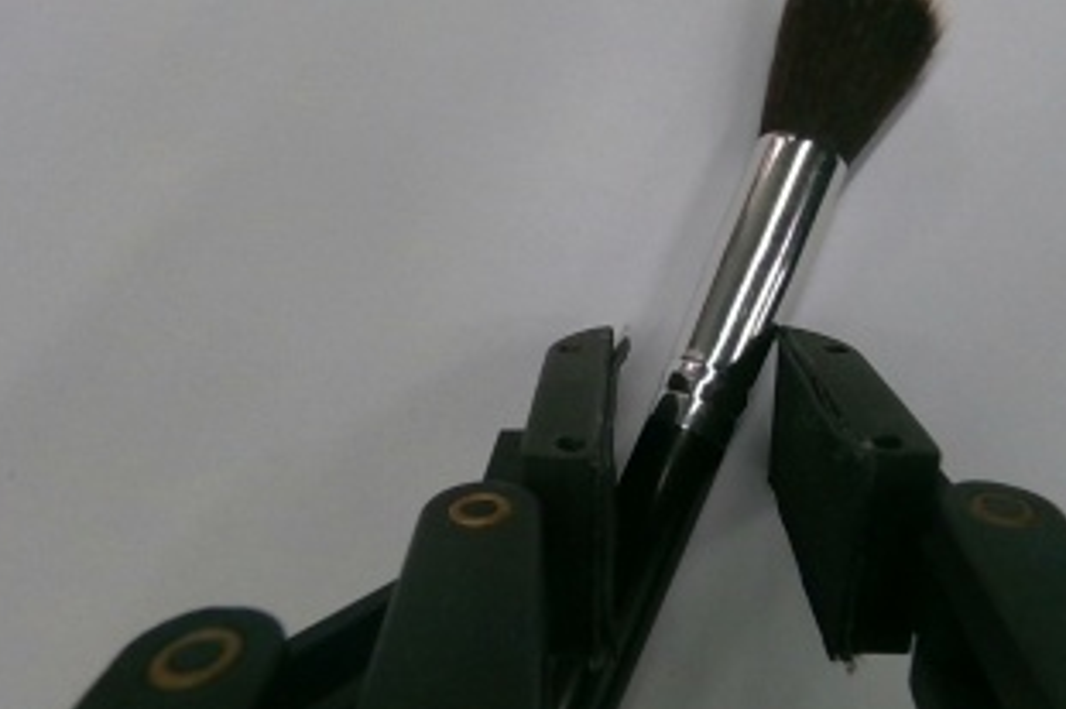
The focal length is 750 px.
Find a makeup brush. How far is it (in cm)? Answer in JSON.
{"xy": [855, 32], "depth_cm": 9.7}
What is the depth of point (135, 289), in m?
0.12
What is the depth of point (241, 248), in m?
0.12
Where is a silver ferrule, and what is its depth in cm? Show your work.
Position in the image: (796, 169)
Edge pixels: (696, 430), (808, 142)
Span in the image = √((808 − 696)² + (430 − 142)²) = 309 px
Actual span ≈ 4.0 cm
Depth = focal length × actual span / span in the image = 750 × 4.0 / 309 = 9.7 cm
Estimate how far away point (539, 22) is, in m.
0.12
